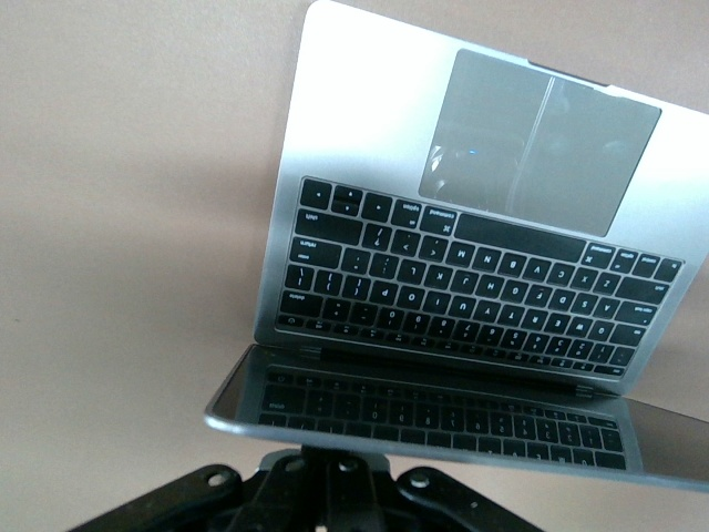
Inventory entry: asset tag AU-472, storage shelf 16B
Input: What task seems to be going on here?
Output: The gripper seems to be at the edge of the laptop's screen, perhaps to open or close the lid.
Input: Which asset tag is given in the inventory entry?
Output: AU-472
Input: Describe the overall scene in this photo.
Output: An open silver laptop with black keys appears upside down against a plain beige surface. Its keyboard is reflected in the dark, glossy screen. Black parts of a gripper reach in from the bottom edge.
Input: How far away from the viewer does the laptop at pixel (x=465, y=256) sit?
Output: 282 mm
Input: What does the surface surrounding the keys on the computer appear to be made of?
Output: It appears to be made of silver-coloured metal, probably aluminium.
